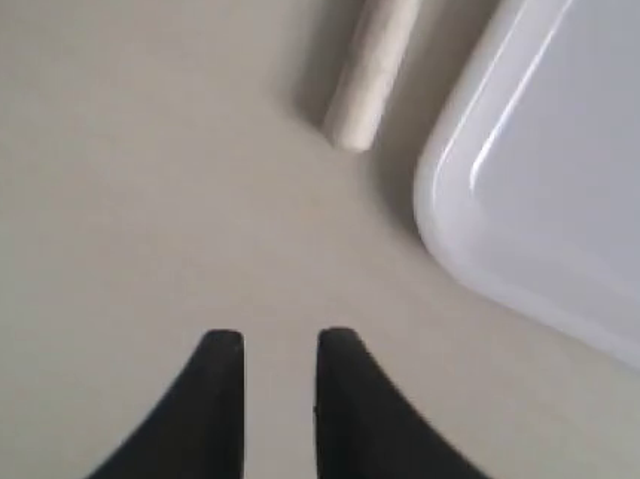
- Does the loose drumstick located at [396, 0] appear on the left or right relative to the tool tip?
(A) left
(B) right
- (B)
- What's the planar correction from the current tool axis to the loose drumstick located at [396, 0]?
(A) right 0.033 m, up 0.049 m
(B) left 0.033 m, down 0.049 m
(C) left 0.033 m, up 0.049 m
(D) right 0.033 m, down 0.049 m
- (A)
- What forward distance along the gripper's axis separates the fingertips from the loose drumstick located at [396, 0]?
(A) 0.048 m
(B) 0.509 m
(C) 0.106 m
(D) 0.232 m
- (C)
